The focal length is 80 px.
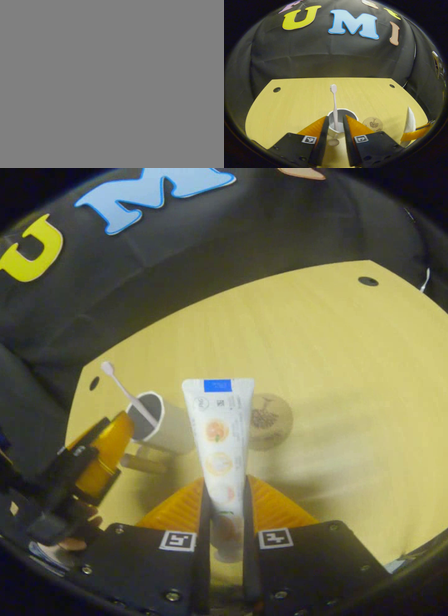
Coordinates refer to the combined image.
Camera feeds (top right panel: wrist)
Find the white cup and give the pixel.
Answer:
(332, 131)

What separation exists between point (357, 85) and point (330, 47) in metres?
0.359

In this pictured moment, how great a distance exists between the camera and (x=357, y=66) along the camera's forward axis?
0.570 meters

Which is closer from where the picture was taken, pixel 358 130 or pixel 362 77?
pixel 358 130

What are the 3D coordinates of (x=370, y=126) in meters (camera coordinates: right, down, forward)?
(0.146, 0.196, 0.232)

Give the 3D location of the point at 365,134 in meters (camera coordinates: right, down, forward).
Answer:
(0.038, 0.072, 0.068)

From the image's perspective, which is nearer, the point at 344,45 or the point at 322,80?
the point at 344,45

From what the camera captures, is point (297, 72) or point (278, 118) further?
point (297, 72)

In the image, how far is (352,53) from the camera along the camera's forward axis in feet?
1.644

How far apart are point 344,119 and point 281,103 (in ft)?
1.146

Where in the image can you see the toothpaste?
(409, 122)

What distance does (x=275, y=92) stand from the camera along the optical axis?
36.8 centimetres

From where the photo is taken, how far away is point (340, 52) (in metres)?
0.492

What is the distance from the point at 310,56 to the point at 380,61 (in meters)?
0.592

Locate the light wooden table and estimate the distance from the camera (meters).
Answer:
(288, 112), 0.265 meters

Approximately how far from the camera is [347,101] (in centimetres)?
37.3

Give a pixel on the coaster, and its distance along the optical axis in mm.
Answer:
[373,123], 247 mm

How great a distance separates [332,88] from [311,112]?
205 mm

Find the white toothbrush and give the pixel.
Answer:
(335, 109)

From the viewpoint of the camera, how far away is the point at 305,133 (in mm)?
75

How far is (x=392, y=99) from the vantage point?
0.387 meters

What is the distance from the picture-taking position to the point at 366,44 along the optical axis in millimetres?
461
